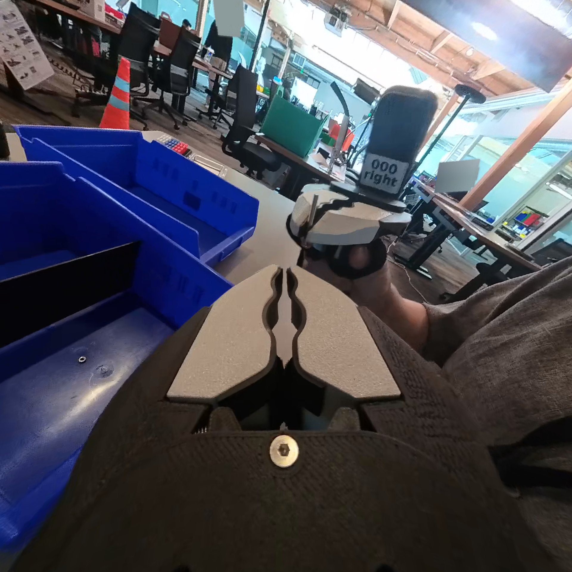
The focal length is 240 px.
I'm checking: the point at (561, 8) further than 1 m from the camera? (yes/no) yes
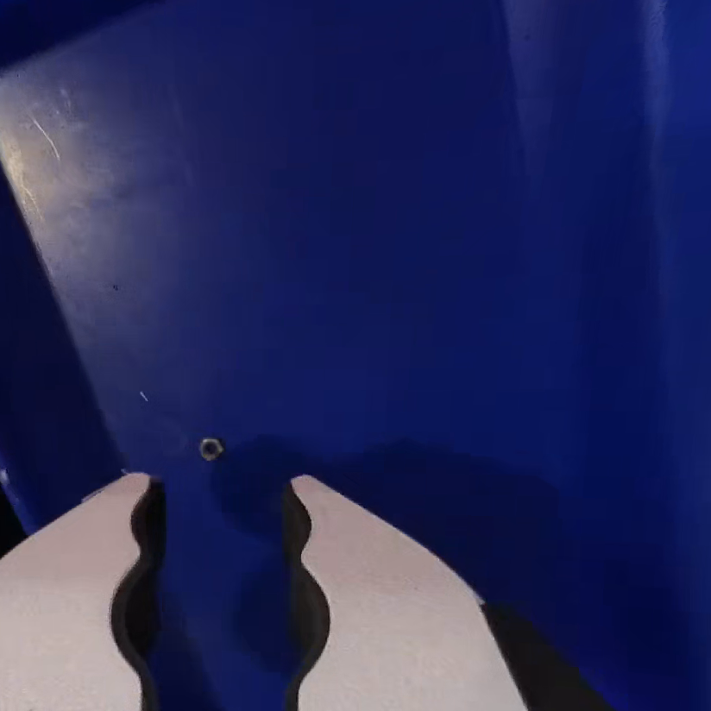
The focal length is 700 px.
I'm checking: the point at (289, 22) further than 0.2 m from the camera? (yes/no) no
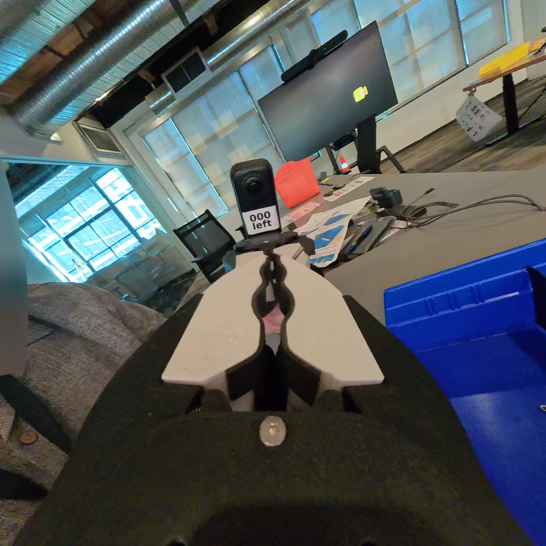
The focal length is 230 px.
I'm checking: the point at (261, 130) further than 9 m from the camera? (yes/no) no
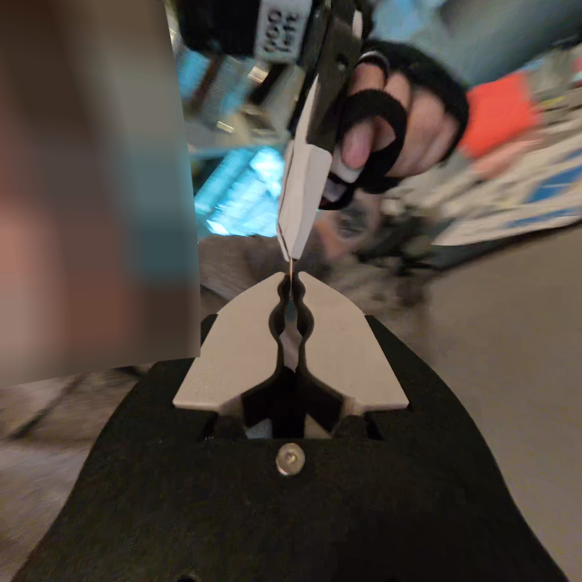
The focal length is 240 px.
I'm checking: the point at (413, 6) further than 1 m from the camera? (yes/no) yes
